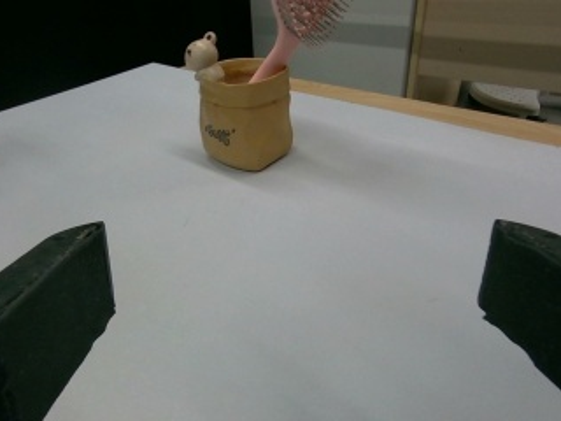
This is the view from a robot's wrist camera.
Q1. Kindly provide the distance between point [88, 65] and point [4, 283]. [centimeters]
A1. ~149.2 centimeters

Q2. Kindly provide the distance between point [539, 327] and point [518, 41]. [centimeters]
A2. ~143.4 centimeters

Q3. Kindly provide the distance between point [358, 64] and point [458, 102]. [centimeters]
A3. ~68.9 centimeters

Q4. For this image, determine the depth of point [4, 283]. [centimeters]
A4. ~6.1 centimeters

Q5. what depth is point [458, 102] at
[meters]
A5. ~1.903 meters

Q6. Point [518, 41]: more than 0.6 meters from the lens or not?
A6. Yes

